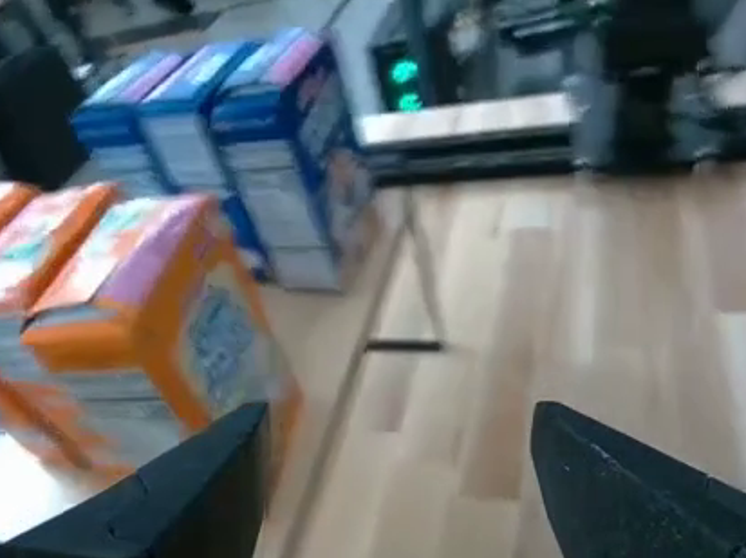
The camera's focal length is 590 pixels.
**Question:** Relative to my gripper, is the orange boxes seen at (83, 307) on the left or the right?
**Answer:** Left.

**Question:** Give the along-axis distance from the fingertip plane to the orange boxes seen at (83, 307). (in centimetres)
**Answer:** 6.8 cm.

